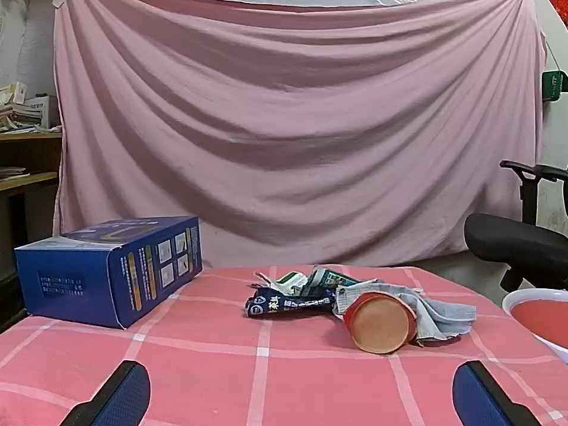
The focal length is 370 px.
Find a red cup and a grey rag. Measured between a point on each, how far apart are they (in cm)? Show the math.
Red cup: at (379, 322), depth ≈ 28.5 cm
Grey rag: at (445, 315), depth ≈ 34.3 cm
Offset in the image plane ≈ 8.2 cm
Depth offset = 34.3 - 28.5 = 5.8 cm
Total distance = sqrt(offset in the image plane^2 + depth offset^2) = sqrt(8.2^2 + 5.8^2) = 10.0 cm
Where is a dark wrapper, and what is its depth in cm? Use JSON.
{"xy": [287, 304], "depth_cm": 35.5}
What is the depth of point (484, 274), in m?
1.40
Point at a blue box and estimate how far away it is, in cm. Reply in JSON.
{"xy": [104, 276], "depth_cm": 28.1}
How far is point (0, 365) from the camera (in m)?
0.21
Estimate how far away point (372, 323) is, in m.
0.29
